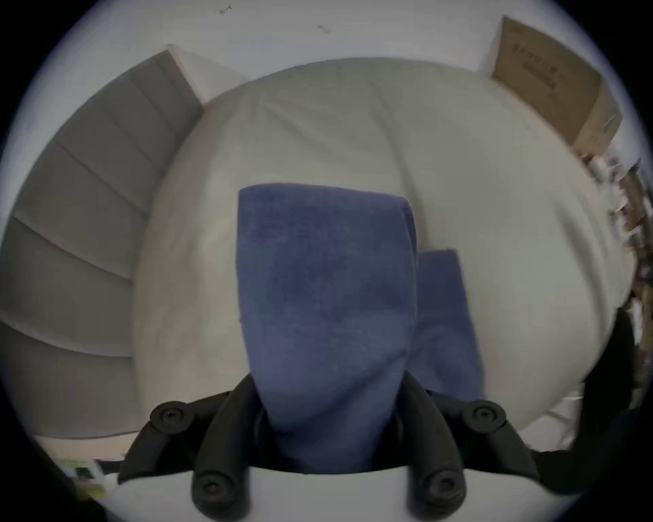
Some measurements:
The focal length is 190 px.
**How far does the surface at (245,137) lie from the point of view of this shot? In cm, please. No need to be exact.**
33 cm

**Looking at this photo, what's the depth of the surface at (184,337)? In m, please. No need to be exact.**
0.21 m

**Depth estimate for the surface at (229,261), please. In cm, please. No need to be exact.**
24 cm

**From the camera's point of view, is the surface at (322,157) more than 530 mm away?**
no

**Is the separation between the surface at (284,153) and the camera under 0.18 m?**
no

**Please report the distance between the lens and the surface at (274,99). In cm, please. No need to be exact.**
39 cm

